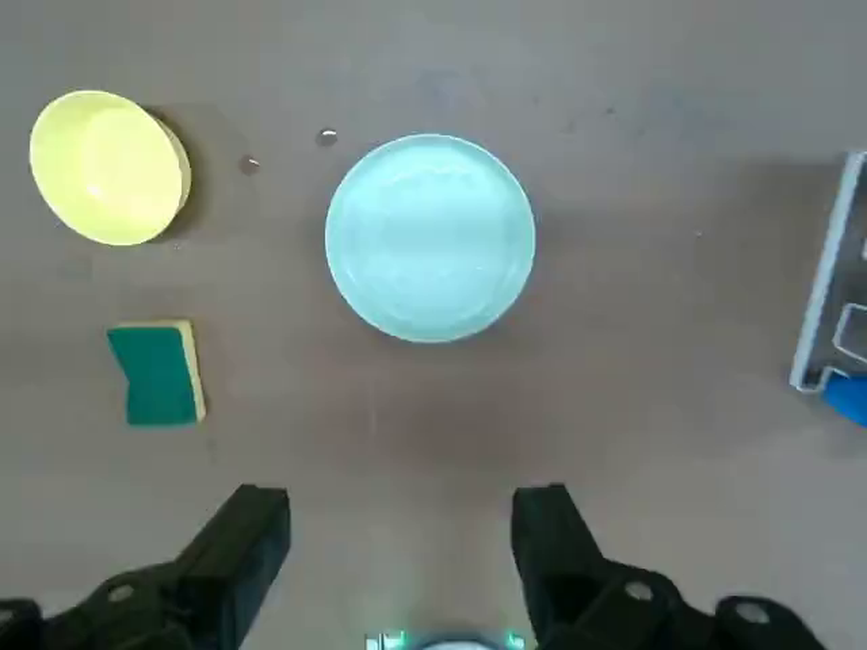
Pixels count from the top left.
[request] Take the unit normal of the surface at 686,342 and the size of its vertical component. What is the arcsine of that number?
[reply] about 90 degrees
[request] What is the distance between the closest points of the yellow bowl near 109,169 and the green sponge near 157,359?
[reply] about 7.6 centimetres
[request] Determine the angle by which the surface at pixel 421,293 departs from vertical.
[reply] about 87 degrees
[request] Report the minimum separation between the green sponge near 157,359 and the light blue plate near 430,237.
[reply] about 14.6 centimetres
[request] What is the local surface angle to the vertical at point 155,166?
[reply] about 87 degrees
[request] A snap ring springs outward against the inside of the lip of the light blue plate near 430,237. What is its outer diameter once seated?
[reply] about 17.3 centimetres
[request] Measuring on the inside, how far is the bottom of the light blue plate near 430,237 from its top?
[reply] about 1.4 centimetres
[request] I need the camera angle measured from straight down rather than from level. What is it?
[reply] about 19 degrees
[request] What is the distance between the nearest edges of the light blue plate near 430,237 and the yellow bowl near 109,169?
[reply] about 11.3 centimetres
